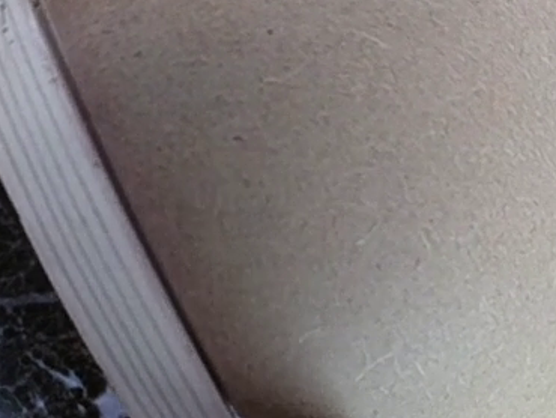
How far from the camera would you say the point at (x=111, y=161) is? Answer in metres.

0.086

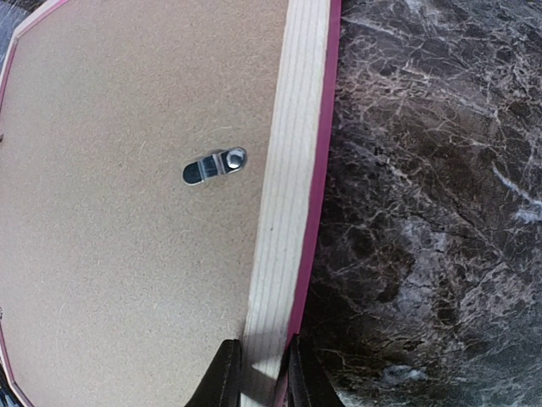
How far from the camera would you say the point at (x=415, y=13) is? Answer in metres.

0.082

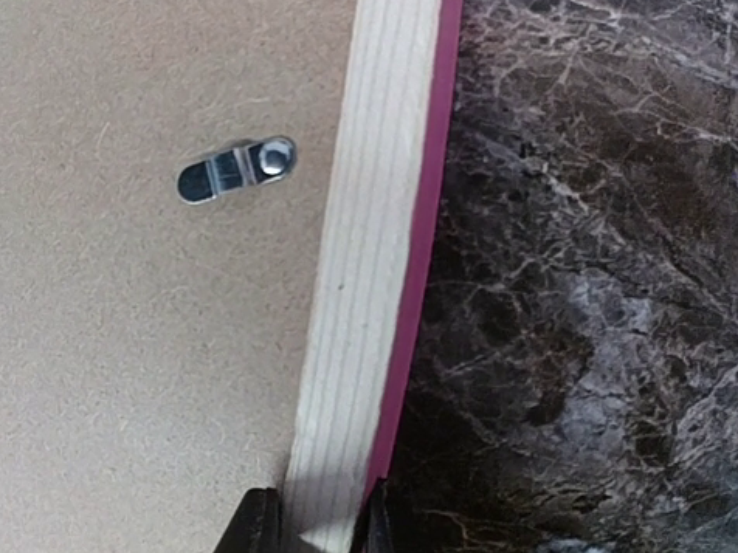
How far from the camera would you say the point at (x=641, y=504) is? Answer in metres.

0.090

